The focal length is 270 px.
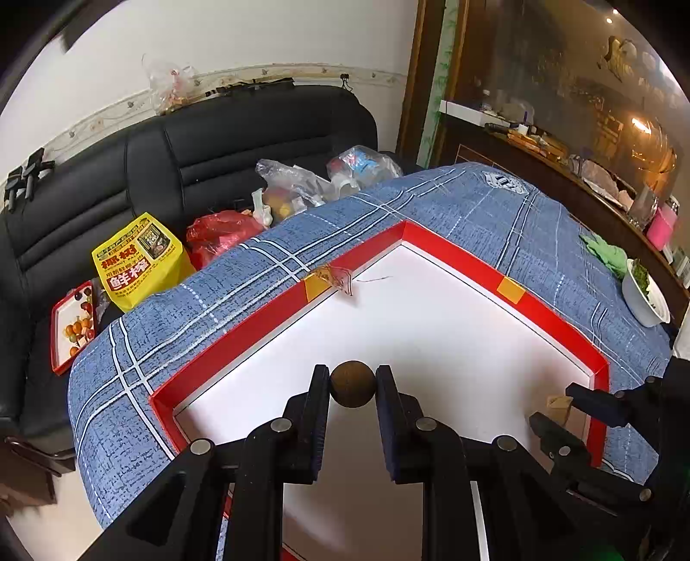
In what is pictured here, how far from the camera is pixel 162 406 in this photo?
0.114 meters

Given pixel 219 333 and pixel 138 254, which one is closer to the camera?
pixel 219 333

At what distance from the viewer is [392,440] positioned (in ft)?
0.241

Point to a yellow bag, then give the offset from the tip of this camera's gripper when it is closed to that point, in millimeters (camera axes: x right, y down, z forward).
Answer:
(138,263), offset (-516, -143, 375)

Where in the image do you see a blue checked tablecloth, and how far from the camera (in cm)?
(496,215), 35.7 cm

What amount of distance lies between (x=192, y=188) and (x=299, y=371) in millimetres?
888

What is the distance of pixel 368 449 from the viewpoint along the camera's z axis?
13.4cm

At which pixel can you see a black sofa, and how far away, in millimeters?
(194,150), 692 millimeters

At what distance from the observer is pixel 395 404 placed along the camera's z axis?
0.289 ft

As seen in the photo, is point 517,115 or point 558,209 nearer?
point 558,209

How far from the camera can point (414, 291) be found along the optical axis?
0.220 m

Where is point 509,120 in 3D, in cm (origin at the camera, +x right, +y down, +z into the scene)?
(66.2, -75.7, 73.0)

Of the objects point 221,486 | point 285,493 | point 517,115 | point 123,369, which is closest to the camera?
point 221,486

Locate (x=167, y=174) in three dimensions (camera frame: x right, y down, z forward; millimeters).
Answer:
(-607, -448, 666)

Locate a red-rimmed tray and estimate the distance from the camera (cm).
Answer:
(453, 258), 23.7 cm

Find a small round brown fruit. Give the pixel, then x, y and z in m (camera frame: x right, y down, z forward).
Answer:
[352, 384], at (0.003, 0.033, 0.108)

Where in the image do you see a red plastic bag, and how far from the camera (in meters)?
(218, 234), 0.593 meters

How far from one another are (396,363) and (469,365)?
0.187ft

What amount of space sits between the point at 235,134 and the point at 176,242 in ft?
1.721

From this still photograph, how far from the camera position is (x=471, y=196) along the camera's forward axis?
0.385 meters

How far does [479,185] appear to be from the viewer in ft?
1.399

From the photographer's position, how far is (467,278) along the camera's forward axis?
0.235 metres

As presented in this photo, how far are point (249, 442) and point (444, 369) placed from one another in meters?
0.143
